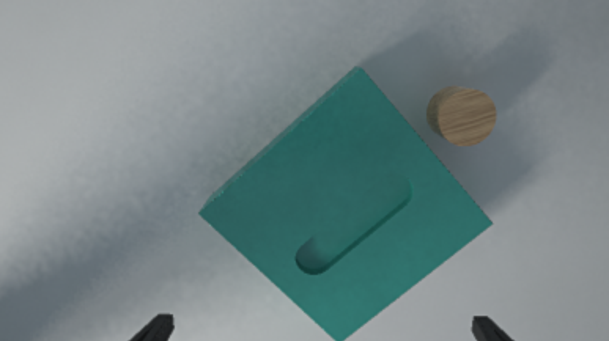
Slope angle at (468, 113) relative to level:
0 deg
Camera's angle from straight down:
18 deg
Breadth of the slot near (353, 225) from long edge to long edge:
2 centimeters
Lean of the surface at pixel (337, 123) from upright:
90 deg
